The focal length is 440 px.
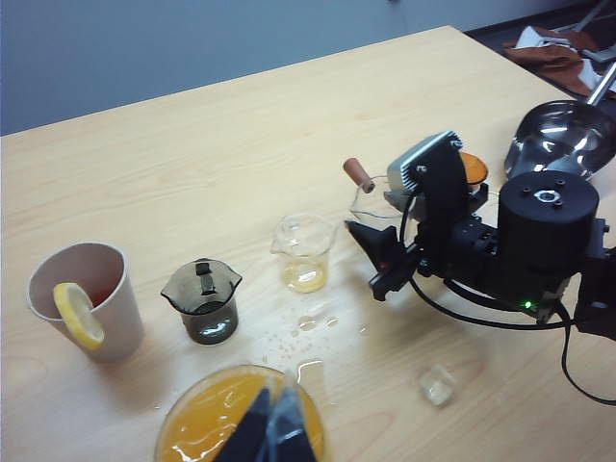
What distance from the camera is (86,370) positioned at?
0.392 metres

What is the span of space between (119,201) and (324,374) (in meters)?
0.331

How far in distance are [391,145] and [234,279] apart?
33.8cm

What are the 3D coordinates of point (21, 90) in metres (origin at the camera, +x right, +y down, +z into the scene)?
(-1.039, -0.499, 1.544)

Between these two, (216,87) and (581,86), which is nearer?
(216,87)

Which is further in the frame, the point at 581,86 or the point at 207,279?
the point at 581,86

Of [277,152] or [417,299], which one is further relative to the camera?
[277,152]

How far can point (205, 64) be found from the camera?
185.7 cm

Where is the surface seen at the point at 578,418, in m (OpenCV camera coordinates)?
(0.224, 0.159, 0.374)

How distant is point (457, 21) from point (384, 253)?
2.628m

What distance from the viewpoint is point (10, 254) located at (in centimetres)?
47.8

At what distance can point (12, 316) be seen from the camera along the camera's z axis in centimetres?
42.7

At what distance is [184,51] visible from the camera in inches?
69.73

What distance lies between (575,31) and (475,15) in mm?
738

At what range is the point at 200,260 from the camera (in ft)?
1.328

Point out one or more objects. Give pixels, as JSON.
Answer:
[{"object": "small clear cup", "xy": [377, 197]}]

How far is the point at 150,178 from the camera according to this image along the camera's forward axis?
56.6 cm

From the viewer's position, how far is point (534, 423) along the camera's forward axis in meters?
0.371
